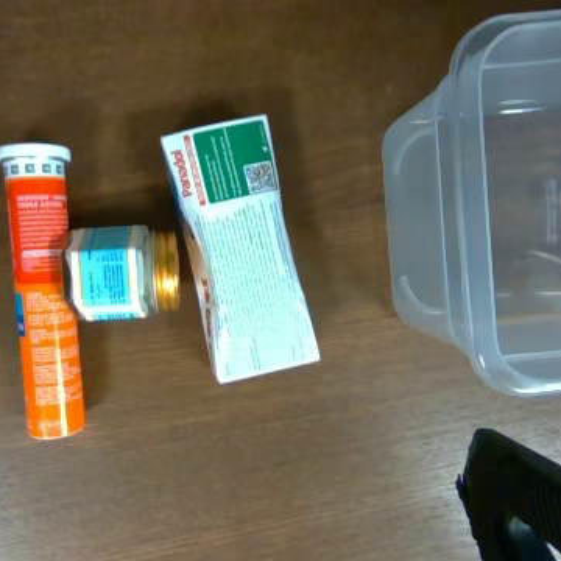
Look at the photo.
How far does the small blue-label jar sit to either side of the jaws? Answer in metres. Tell me briefly.
Answer: That's 0.048 m left.
In gripper-forward terms, how far away is the small blue-label jar from the tips? Answer in metres. Tell me briefly.
Answer: Estimated 0.132 m.
